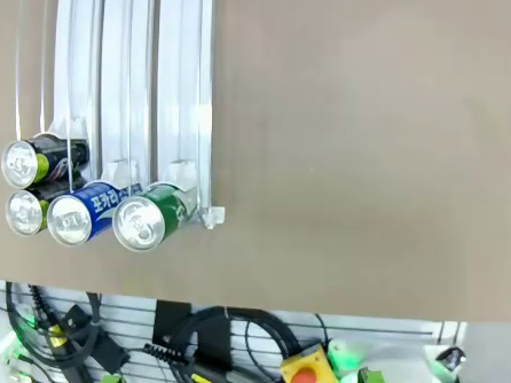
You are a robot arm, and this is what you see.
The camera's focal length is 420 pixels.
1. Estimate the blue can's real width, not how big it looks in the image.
~4.6 cm.
